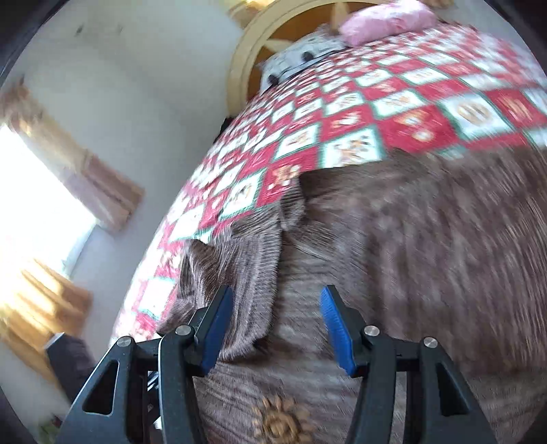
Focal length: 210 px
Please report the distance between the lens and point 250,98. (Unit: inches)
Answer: 55.8 in
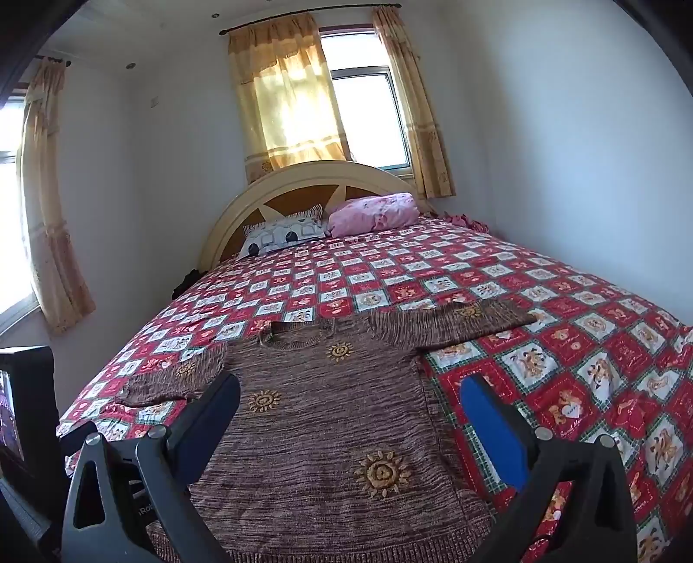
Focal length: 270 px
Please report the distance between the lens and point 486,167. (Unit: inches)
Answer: 73.4 in
